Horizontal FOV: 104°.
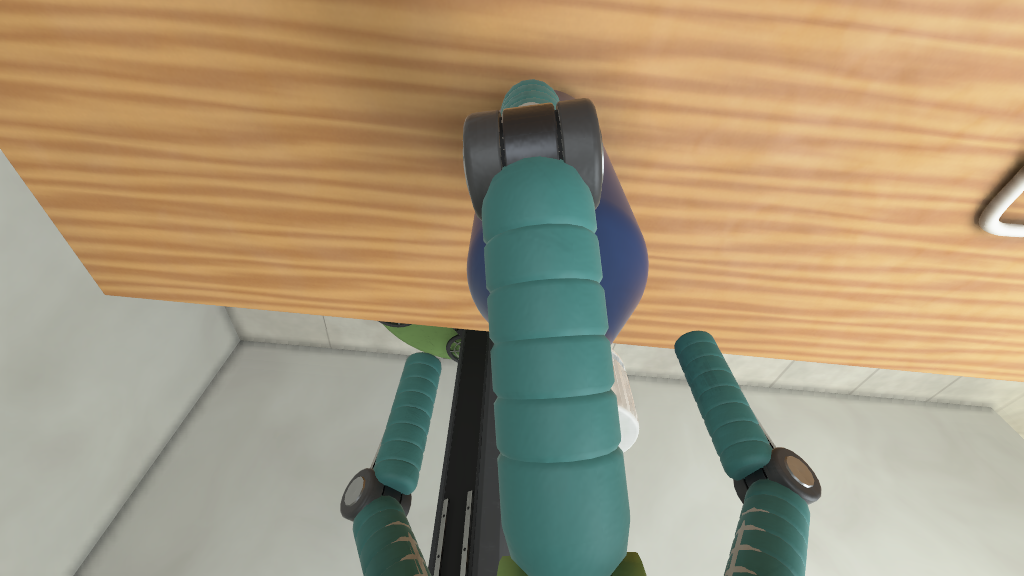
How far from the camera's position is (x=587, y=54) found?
244 mm

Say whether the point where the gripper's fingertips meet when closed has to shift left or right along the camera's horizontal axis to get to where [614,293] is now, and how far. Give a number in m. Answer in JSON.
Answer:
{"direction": "right", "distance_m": 0.023}

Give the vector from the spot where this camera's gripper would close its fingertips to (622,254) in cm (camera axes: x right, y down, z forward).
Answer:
(2.7, -1.3, 1.0)

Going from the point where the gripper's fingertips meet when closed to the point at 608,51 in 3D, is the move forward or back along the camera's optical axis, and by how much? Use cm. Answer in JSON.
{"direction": "forward", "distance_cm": 11.0}

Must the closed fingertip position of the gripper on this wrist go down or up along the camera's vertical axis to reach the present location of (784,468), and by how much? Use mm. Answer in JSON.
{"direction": "down", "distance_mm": 45}

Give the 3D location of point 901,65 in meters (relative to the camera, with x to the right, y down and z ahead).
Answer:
(0.240, -0.137, 0.246)

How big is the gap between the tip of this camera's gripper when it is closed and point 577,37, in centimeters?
18.6

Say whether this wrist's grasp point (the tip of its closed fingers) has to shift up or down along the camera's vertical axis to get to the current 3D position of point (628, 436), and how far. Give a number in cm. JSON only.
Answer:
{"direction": "down", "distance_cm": 4.0}

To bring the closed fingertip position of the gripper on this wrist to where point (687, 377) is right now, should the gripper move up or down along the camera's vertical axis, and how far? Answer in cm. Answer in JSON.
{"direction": "down", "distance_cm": 2.9}

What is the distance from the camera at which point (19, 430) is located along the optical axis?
784 mm

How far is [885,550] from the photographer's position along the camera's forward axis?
1198 millimetres

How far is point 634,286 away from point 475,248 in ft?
0.20

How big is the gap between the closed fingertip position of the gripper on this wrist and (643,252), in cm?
4.5

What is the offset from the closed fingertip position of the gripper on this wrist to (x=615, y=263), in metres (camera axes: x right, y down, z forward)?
(0.024, -0.010, 0.007)

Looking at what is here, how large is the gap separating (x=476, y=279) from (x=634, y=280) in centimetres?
6.0

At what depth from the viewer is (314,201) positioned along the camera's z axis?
311mm

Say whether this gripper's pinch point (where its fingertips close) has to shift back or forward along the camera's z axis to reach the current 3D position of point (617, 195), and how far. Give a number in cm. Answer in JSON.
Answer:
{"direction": "forward", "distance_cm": 2.7}

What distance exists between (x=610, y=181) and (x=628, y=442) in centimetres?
10.4

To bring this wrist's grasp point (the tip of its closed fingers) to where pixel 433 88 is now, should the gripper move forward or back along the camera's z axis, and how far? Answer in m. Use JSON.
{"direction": "forward", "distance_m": 0.125}

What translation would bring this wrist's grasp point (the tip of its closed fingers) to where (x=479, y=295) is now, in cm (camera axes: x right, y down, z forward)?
(-2.5, 0.2, 2.5)
